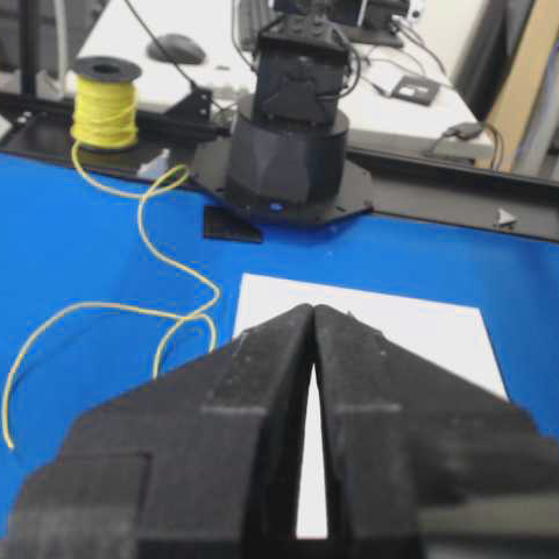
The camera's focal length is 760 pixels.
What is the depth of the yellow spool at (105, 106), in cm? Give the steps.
True span ≈ 9.7 cm
Edge pixels: (104, 150), (107, 56)
Apparent span = √((107 − 104)² + (150 − 56)²) = 94 px
Distance = focal length × true span / apparent span = 760 × 9.7 / 94 = 78.4 cm
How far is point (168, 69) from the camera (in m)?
1.14
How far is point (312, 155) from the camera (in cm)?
65.9
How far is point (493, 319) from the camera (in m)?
0.64
